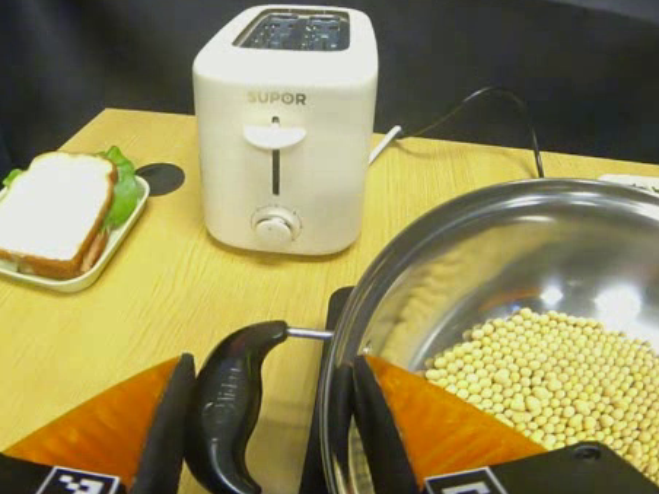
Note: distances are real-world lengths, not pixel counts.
For the log: distance between the point at x=171, y=10 and the point at x=37, y=10? Use a full sentence. The estimated distance from the point at x=37, y=10 to the point at x=171, y=10 is 0.199m.
What depth does the camera see the point at x=146, y=319 at? Tell me briefly. The camera is separated from the point at x=146, y=319 by 0.284m.
Point to a steel pot. x=599, y=261
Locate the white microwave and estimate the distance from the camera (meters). I can't find the white microwave in this picture.
Has the white toaster got more than 0.13m of space between it and the camera? Return a boolean. true
